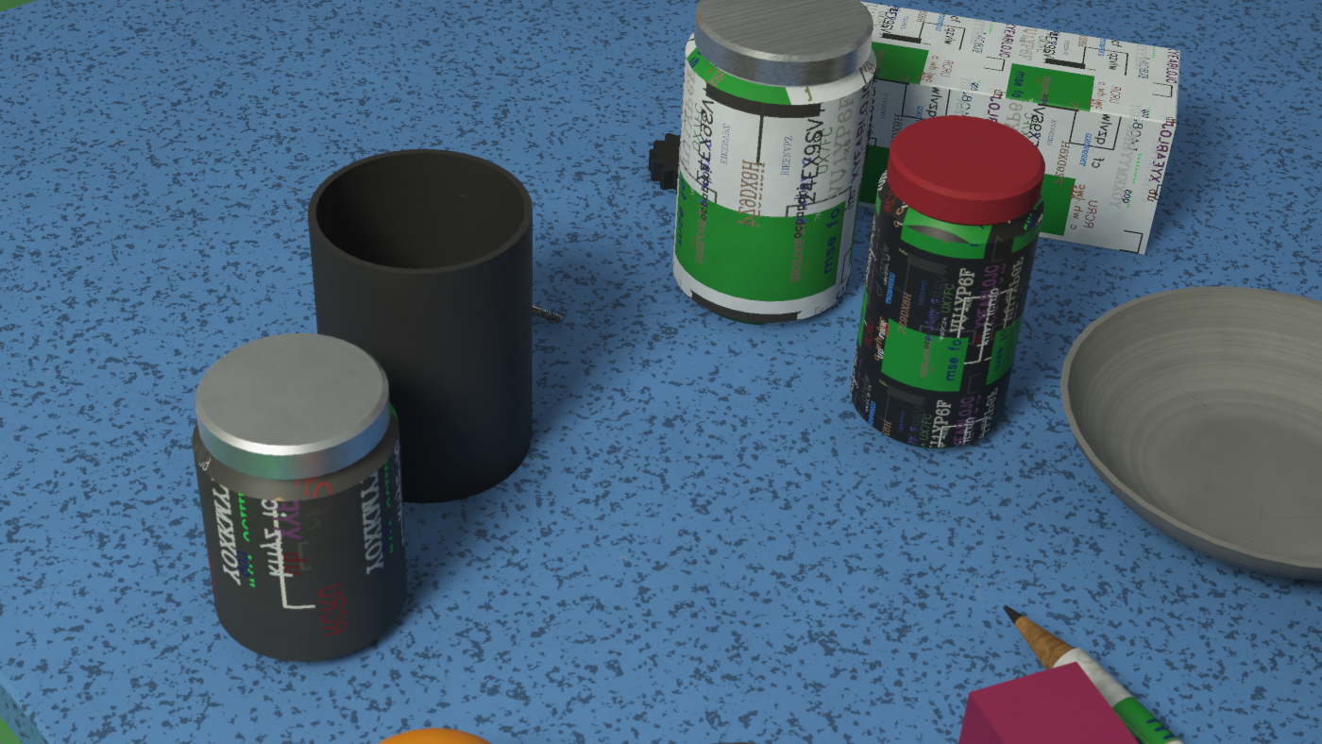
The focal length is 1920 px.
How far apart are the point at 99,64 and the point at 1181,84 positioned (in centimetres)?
58.5

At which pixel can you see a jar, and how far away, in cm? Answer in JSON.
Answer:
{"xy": [947, 279], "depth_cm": 74.5}

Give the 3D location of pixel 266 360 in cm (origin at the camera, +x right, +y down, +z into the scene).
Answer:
(-13.7, -0.4, 66.7)

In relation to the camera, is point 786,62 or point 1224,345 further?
point 1224,345

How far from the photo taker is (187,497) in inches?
30.01

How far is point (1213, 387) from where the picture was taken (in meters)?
0.834

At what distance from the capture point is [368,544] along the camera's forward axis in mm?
669

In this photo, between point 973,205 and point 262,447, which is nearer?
point 262,447

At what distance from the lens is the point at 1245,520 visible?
0.773 m

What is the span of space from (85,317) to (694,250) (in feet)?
0.888

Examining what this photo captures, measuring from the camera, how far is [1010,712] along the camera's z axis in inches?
25.11

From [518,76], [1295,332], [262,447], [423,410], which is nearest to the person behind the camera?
[262,447]

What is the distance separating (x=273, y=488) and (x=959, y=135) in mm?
303

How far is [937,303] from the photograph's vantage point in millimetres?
753

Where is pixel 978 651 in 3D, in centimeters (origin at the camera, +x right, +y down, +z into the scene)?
(11.8, 10.4, 71.6)

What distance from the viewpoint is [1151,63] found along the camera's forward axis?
0.921 meters

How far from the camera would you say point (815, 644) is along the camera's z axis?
0.715m

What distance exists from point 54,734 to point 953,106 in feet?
1.598
